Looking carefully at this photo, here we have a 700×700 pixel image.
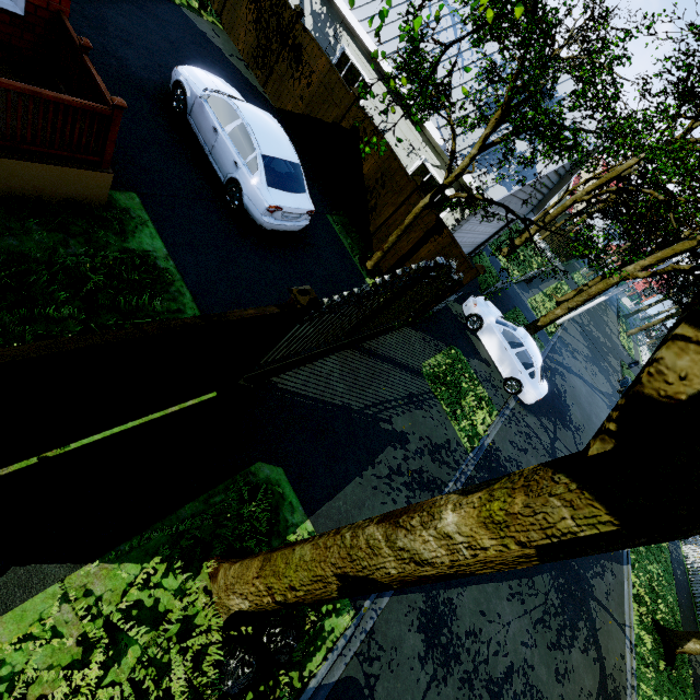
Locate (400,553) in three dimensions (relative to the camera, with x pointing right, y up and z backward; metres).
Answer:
(0.34, -1.36, -2.34)

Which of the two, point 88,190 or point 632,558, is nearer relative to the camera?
point 88,190

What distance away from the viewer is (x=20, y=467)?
376cm

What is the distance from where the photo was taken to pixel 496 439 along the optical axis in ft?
36.0

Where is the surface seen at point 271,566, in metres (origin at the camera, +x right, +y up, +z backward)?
(-0.78, -2.15, -3.48)

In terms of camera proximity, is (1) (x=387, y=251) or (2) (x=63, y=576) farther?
(1) (x=387, y=251)

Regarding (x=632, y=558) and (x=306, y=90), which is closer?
(x=306, y=90)

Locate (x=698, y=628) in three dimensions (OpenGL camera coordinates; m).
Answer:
(13.34, -10.66, -13.40)

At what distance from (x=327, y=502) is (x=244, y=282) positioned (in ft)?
14.6

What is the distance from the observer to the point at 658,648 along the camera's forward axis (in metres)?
10.8

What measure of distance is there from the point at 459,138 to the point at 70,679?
13.2 meters

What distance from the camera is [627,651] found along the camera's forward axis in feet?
32.0

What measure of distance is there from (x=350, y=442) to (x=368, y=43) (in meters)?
12.2

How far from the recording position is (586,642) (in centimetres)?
873

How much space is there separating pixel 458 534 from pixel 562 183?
15.2m

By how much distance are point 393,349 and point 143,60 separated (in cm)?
943

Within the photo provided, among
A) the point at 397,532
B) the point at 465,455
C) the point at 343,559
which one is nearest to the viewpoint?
the point at 397,532

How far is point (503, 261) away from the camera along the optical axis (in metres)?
22.8

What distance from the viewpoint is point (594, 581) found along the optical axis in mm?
10453

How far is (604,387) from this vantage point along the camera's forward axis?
24.2 m

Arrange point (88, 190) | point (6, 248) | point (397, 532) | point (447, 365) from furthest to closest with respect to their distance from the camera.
point (447, 365)
point (88, 190)
point (6, 248)
point (397, 532)

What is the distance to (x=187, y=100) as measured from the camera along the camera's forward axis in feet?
25.7

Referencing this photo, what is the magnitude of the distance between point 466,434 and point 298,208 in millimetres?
7321
